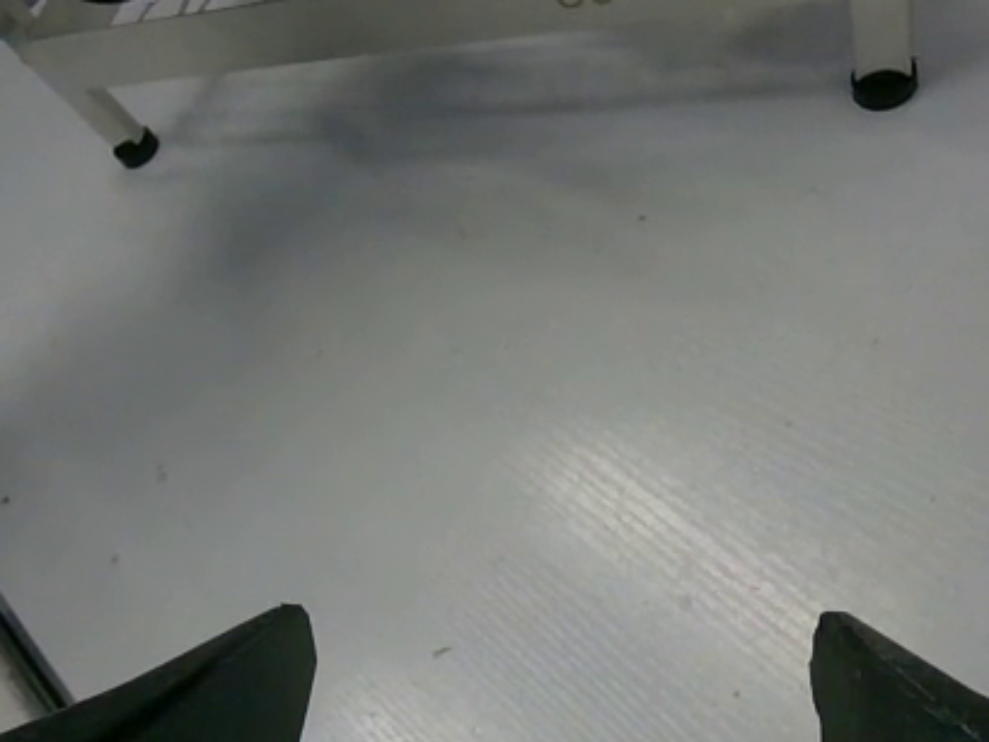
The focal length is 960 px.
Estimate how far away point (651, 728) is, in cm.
28.4
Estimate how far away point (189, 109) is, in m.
0.50
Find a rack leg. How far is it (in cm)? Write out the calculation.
Pixel: (886, 80)
Edges: (851, 25), (909, 20)
Apparent size = √((909 − 851)² + (25 − 20)²) = 58 px
Actual size ≈ 1.9 cm
Distance = focal length × actual size ÷ apparent size = 960 × 1.9 ÷ 58 = 31.4 cm
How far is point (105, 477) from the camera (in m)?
0.41
